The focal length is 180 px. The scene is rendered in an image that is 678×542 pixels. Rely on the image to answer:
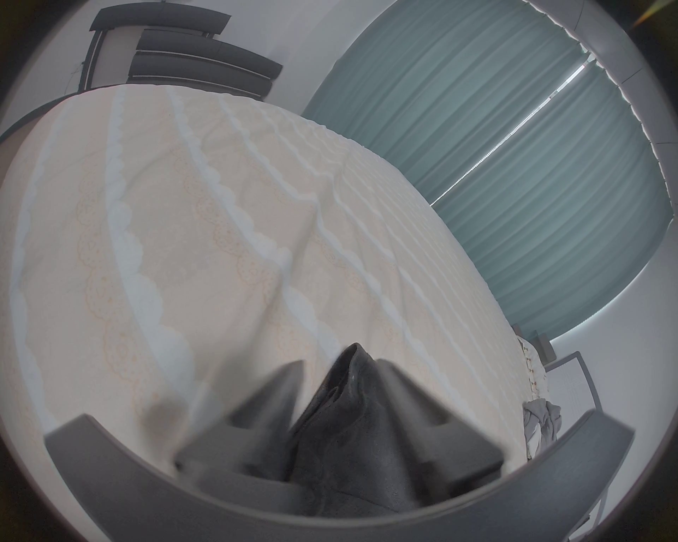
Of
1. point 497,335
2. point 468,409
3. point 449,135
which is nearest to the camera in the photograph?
point 468,409

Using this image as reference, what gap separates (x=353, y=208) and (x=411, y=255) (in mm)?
123

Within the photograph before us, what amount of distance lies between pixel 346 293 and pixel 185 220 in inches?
4.76

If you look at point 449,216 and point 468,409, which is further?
point 449,216

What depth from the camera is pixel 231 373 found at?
0.225ft

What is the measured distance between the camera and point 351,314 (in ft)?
0.433

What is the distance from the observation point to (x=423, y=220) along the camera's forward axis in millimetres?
557

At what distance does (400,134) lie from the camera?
1.257m

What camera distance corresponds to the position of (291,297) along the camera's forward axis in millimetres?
110

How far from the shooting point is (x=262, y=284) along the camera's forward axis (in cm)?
10.0

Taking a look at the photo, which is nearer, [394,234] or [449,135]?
[394,234]

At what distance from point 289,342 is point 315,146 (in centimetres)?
33.6

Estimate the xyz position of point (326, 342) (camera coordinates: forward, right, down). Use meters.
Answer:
(0.109, -0.007, 0.044)

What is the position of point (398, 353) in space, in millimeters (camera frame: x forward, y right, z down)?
(141, 50, 69)

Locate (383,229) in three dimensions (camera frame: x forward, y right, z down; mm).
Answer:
(262, 67, -61)

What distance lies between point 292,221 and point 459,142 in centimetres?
161.3

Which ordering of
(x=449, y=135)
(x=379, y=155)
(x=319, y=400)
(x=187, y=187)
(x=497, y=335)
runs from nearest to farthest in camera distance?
1. (x=319, y=400)
2. (x=187, y=187)
3. (x=497, y=335)
4. (x=449, y=135)
5. (x=379, y=155)

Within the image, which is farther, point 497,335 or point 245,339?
point 497,335

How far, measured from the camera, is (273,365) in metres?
0.084

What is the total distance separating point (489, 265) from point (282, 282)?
1.684 metres

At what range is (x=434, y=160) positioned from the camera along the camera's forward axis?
3.936 ft

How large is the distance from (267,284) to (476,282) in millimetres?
834

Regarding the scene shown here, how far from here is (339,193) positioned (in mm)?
236
